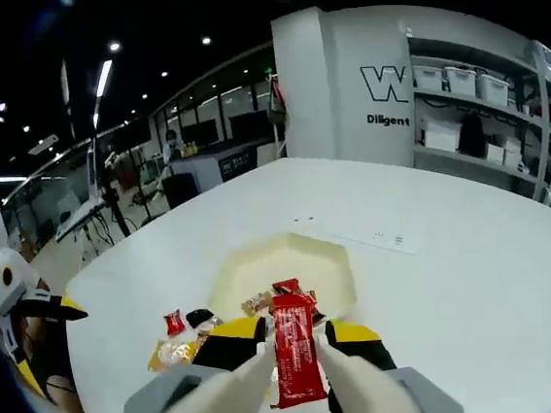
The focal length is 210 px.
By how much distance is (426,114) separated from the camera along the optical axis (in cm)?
167.1

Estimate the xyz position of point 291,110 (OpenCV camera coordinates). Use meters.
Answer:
(0.178, -1.238, 2.428)

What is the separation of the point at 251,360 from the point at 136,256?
1.717 feet

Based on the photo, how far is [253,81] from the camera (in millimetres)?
3224

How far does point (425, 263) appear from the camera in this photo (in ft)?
0.890

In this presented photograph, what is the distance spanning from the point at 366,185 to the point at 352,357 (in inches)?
25.08

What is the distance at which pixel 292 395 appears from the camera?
7.8 cm

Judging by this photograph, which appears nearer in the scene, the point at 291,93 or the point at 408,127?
the point at 408,127

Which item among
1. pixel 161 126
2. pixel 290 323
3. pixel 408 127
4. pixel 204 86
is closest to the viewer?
pixel 290 323

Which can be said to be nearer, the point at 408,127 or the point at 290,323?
the point at 290,323

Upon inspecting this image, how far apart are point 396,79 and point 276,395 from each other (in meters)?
2.685

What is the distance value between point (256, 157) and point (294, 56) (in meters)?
1.421

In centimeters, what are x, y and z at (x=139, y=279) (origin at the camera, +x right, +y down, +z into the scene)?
(-29.8, 14.7, 35.3)

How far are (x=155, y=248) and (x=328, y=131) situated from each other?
2288 millimetres

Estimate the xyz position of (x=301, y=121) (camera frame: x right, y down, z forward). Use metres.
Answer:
(0.312, -1.071, 2.424)

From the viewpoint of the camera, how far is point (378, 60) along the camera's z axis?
1.740 metres

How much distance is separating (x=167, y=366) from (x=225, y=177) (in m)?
2.185

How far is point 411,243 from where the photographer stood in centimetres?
32.7

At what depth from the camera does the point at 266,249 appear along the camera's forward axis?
36.0 centimetres

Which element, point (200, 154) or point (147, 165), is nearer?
point (200, 154)

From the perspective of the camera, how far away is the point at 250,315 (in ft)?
0.810

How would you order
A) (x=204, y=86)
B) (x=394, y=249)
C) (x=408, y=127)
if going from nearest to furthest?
(x=394, y=249), (x=408, y=127), (x=204, y=86)

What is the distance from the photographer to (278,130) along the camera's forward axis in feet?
8.588
